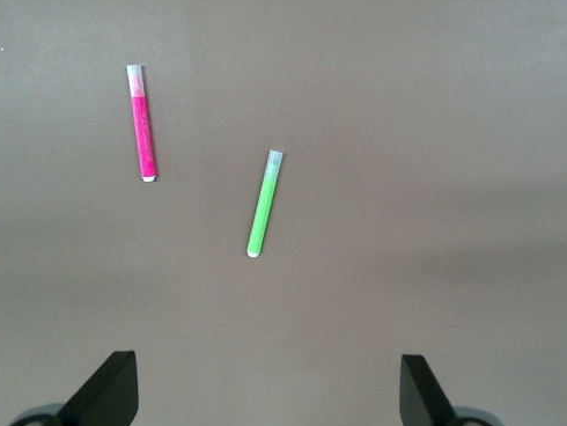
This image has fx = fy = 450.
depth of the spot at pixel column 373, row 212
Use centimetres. 54.1 cm
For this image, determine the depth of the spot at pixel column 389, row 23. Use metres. 0.489 m
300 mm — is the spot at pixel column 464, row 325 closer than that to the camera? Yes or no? no
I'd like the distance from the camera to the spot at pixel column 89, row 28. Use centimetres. 50.5 cm
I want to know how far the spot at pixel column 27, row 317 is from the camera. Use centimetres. 59.5 cm
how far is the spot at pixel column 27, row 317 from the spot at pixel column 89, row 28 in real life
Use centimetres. 37.3 cm
